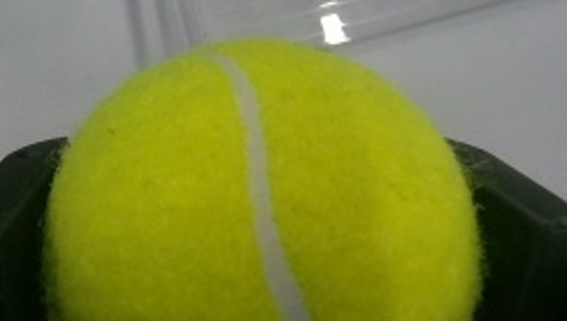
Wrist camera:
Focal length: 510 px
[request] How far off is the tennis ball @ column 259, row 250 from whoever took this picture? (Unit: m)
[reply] About 0.064m.
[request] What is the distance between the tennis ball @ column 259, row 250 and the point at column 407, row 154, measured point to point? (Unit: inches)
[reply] About 1.0in.
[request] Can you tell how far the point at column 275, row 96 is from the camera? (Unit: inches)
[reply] About 2.8in.
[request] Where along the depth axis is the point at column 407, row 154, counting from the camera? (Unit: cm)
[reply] About 7.3cm.
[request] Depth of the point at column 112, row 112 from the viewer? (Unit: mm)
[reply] About 75mm.
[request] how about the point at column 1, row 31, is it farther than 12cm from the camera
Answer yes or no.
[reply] Yes.
